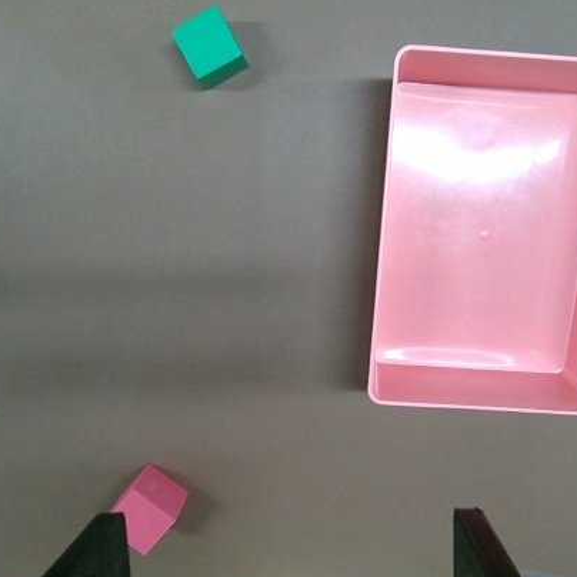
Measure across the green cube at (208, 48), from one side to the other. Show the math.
True size ≈ 4.9 cm
Edges: (187, 60), (233, 35)
Apparent size = sqrt((233 - 187)^2 + (60 - 35)^2) = 52 px
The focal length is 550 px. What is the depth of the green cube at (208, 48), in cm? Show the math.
Depth = focal length * true size / apparent size = 550 * 4.9 / 52 = 51.8 cm
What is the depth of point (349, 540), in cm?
67.5
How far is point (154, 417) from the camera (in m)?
0.64
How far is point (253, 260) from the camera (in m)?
0.60
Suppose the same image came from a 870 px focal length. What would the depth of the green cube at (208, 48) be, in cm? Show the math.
Depth = focal length * true size / apparent size = 870 * 4.9 / 52 = 82.0 cm
